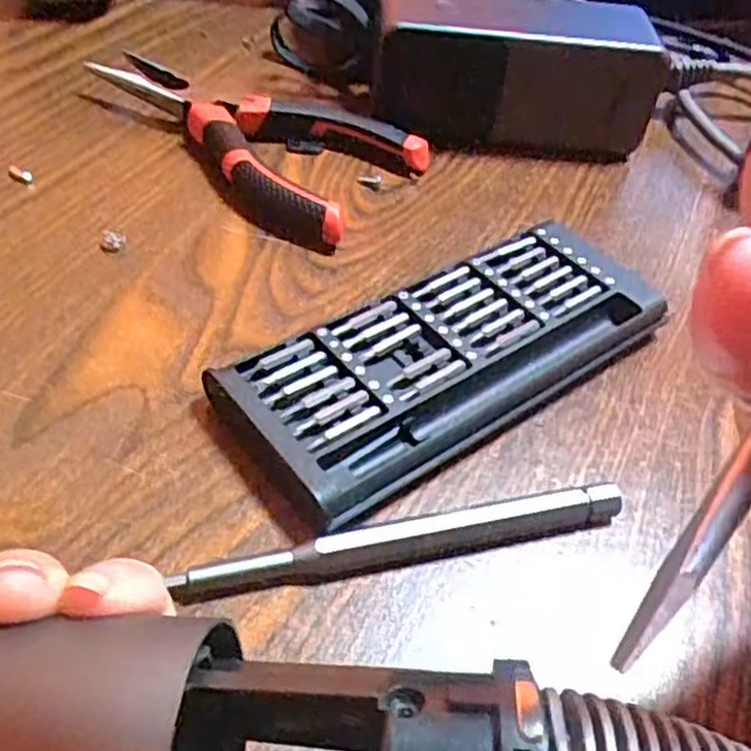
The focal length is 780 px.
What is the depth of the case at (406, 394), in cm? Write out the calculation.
Opposite edges: (257, 458), (598, 251)
Actual span across the line of sight ≈ 13.4 cm
Apparent span = √((598 - 257)² + (458 - 251)²) = 399 px
Depth = focal length × actual span / apparent span = 780 × 13.4 / 399 = 26.2 cm
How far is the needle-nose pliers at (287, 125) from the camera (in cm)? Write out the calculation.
Opposite edges: (86, 62), (425, 173)
Actual span across the line of sight ≈ 15.4 cm
Apparent span = √((425 - 86)² + (173 - 62)²) = 357 px
Depth = focal length × actual span / apparent span = 780 × 15.4 / 357 = 33.6 cm
